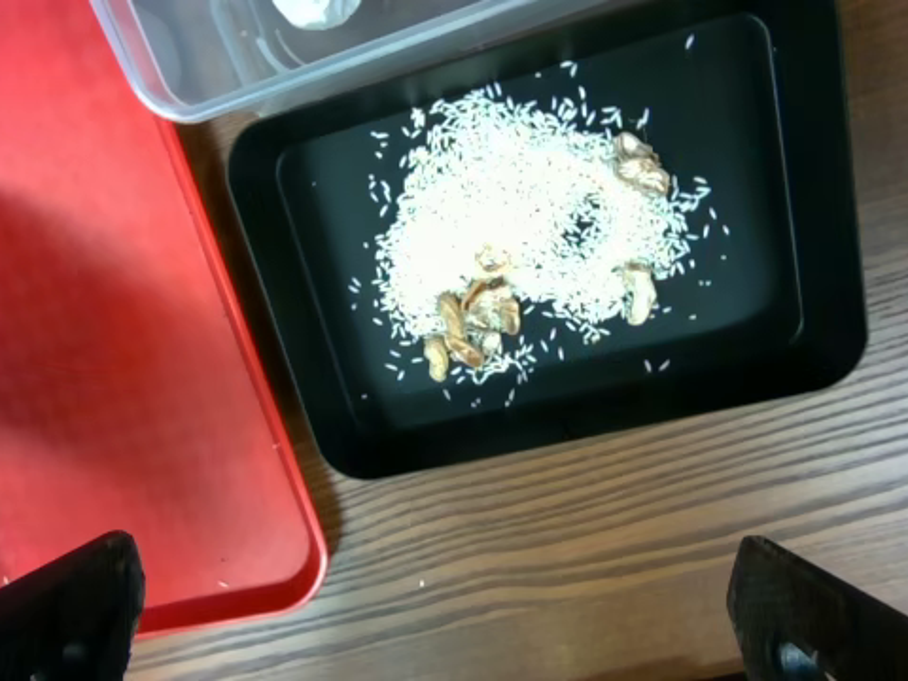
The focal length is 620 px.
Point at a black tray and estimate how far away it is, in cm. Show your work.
Position in the image: (740, 93)
Endpoints: (263, 292), (850, 171)
Size in the image = √((850 - 263)² + (292 - 171)²) = 599 px
Physical size ≈ 27.5 cm
Distance = focal length · physical size / size in the image = 620 · 27.5 / 599 = 28.5 cm
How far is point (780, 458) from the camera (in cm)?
33.5
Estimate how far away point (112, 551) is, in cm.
8.7
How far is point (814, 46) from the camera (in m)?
0.259
